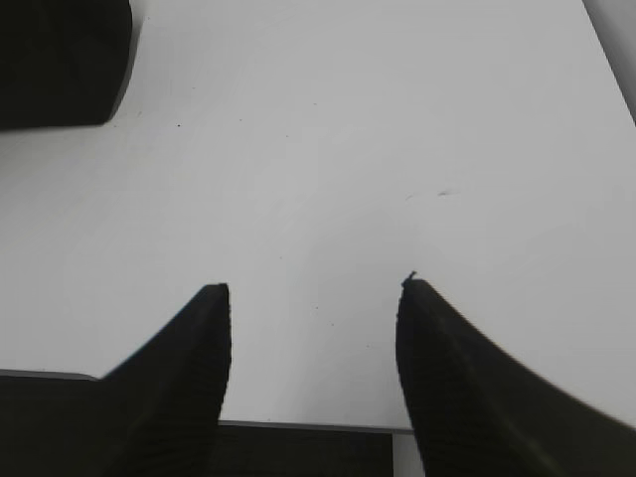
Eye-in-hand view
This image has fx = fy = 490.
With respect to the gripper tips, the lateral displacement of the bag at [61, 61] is 0.191 metres to the left.
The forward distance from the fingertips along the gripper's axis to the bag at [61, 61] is 0.302 metres.
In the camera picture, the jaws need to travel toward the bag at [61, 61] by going up.
